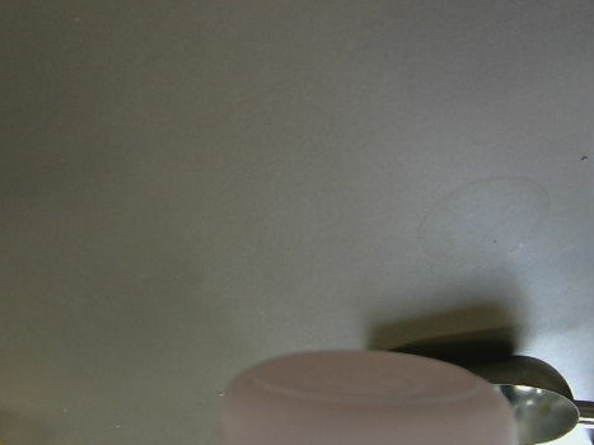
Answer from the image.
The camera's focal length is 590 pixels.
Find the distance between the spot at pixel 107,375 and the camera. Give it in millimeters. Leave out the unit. 383
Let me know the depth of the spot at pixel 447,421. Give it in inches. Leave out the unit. 8.6
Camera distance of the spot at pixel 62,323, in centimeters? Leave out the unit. 33.2
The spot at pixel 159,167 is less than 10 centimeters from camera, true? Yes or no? No.
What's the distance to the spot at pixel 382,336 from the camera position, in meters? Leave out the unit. 0.390
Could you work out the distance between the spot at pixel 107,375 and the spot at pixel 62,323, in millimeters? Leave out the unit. 68
